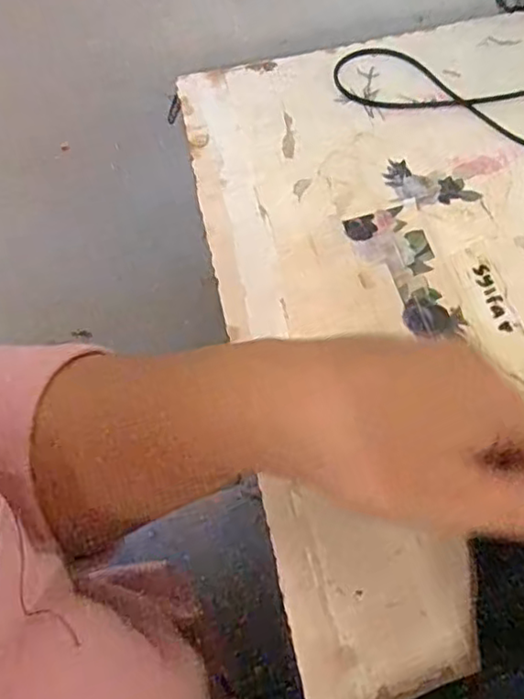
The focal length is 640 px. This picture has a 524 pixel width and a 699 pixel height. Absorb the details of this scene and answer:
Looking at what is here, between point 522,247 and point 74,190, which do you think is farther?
point 74,190

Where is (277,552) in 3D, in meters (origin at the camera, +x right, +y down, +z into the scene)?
(0.009, 0.090, 0.311)

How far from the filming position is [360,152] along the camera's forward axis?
1.352 ft

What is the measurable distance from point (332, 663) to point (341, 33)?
0.42 metres

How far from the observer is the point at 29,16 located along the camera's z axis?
16.22 inches

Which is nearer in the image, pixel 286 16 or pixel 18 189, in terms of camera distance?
pixel 286 16

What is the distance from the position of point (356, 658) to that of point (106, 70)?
0.40 metres

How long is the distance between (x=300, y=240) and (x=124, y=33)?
20.2 centimetres

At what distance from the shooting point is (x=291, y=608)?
0.30 metres

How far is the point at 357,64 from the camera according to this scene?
0.44 meters

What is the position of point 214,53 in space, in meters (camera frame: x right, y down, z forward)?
(-0.036, -0.224, 0.465)

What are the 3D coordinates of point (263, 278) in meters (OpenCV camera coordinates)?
(0.002, -0.043, 0.379)

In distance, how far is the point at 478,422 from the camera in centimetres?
22.1

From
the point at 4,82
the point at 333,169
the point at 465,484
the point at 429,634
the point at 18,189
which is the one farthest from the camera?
the point at 18,189

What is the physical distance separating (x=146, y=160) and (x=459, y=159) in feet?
0.90

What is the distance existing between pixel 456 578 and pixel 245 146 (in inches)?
11.31

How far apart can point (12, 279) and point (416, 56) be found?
1.370 feet

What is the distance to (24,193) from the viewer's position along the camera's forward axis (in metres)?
0.56

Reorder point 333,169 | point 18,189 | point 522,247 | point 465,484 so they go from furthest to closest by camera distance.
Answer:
point 18,189, point 333,169, point 522,247, point 465,484

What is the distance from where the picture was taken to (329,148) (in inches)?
16.31

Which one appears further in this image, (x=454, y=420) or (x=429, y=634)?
(x=429, y=634)

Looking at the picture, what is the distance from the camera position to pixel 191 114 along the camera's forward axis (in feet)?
1.44

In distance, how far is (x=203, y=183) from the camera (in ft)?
1.36
